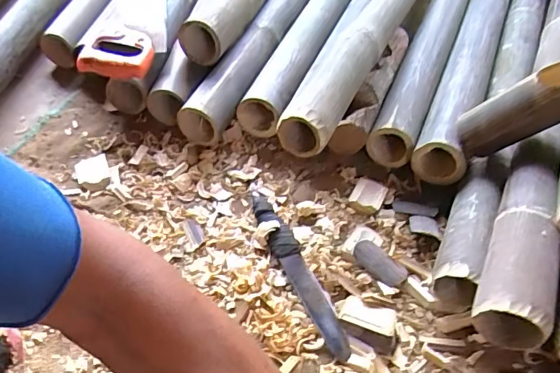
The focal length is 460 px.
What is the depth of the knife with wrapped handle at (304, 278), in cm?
62.0
